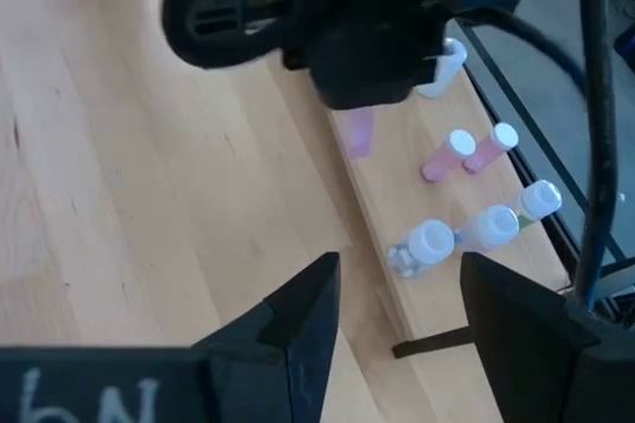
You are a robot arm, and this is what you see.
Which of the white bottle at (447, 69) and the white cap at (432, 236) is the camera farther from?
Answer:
white bottle
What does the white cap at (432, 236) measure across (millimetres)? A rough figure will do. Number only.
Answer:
36
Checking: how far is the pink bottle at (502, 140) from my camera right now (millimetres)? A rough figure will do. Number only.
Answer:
361
